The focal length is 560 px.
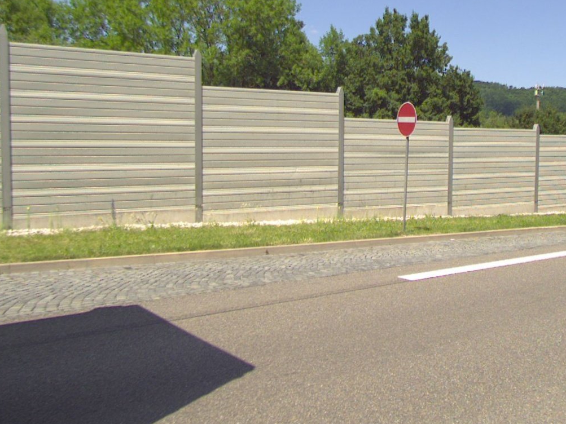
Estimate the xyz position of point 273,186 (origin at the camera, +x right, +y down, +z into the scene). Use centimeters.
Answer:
(-23, -63, 1463)

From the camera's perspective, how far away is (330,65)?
46052mm

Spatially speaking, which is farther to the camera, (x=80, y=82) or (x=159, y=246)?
(x=80, y=82)

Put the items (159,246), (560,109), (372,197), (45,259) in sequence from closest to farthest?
(45,259) → (159,246) → (372,197) → (560,109)

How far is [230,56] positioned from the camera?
37657 millimetres

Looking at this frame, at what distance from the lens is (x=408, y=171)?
16.4m

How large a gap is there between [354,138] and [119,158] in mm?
6235

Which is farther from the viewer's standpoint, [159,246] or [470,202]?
[470,202]

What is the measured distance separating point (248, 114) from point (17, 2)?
36.8 feet

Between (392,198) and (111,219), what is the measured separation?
25.5 ft

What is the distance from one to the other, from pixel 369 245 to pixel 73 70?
7297 mm

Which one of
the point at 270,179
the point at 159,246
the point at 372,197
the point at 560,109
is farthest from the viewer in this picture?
the point at 560,109

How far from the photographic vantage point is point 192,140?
1365 centimetres

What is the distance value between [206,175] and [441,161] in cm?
740

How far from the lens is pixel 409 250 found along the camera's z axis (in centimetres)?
1078

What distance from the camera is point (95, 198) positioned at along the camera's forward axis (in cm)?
1289

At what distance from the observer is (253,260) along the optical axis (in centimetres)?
956

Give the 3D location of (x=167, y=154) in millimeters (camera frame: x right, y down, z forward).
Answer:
(-2688, -1312, 13447)

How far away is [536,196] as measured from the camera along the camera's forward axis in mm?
18804

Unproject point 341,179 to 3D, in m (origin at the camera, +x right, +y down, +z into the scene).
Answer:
(1.62, -0.87, 15.43)

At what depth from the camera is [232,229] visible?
1254 cm

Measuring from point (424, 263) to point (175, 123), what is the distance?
7091 mm

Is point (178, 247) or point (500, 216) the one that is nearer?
point (178, 247)
